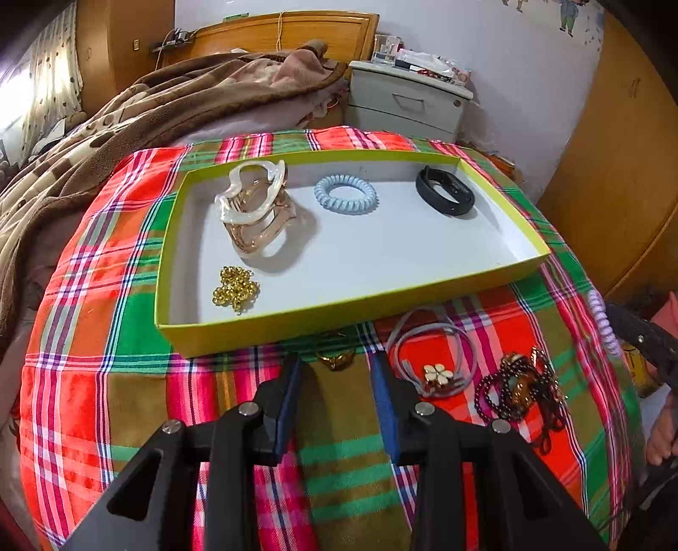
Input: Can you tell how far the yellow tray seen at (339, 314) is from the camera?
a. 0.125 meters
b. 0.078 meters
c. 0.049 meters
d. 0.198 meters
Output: a. 0.125 meters
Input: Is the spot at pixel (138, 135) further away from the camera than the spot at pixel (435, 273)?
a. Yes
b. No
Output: a. Yes
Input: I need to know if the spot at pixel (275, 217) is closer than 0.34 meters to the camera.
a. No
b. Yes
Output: b. Yes
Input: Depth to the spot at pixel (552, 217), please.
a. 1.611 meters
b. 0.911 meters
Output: b. 0.911 meters
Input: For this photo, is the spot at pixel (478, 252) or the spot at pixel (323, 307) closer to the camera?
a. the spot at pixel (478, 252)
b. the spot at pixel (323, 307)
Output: b. the spot at pixel (323, 307)
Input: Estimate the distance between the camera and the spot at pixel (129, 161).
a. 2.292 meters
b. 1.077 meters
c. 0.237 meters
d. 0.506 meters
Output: c. 0.237 meters
